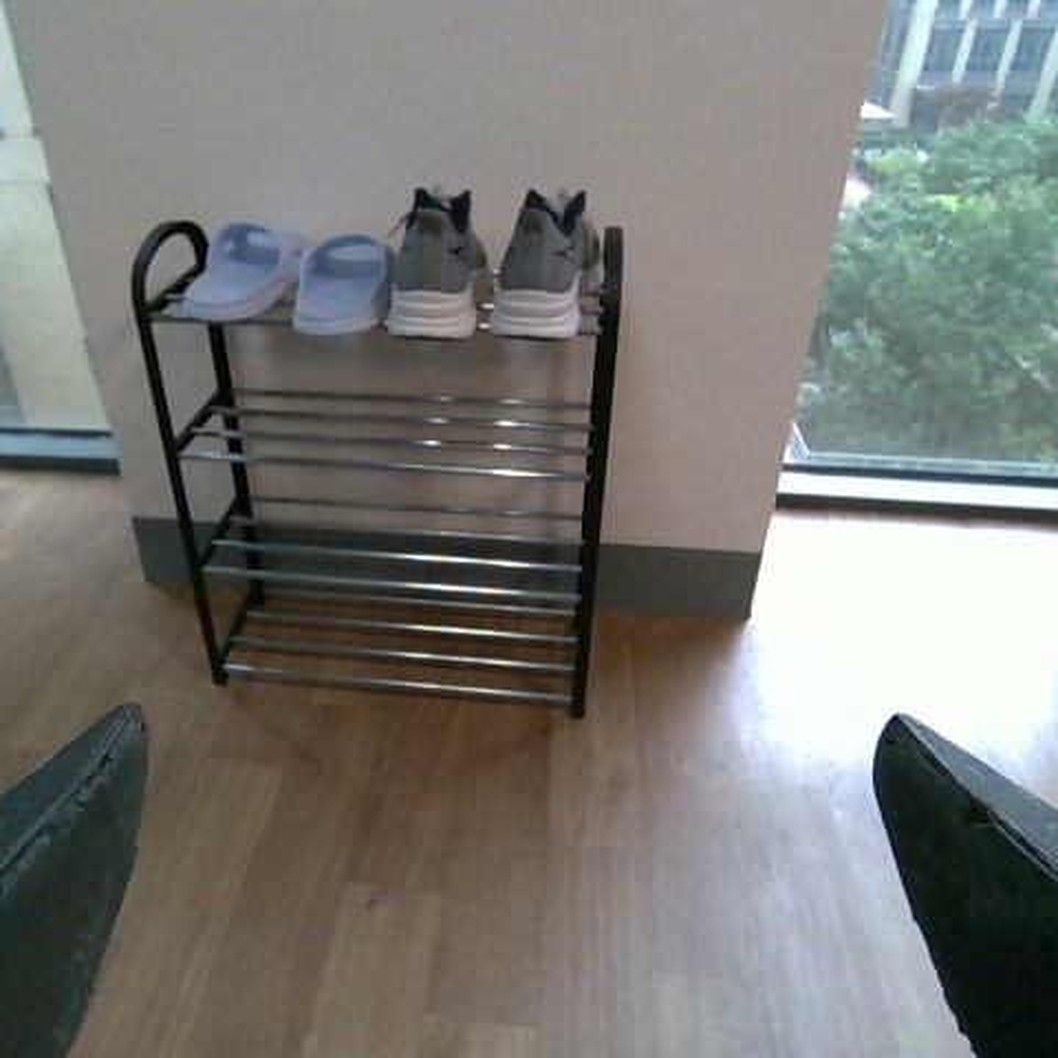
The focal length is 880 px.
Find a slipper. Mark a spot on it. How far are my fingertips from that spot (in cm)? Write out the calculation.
Where the fingertips would meet: at (510, 736), depth ≈ 10.0 cm
Slipper: at (344, 276), depth ≈ 91.6 cm
Forward = object depth − fingertip depth = 91.6 − 10.0 = 81.6 cm
Right of the fingertips ≈ -10.8 cm
Down from the fingertips ≈ -29.7 cm
Distance = √(forward² + right² + down²) = √(81.6² + (-10.8)² + (-29.7)²) = 87.5 cm
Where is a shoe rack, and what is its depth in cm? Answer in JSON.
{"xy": [452, 594], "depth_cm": 130.2}
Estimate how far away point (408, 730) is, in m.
1.150
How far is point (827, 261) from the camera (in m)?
1.004
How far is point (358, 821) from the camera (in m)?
1.034
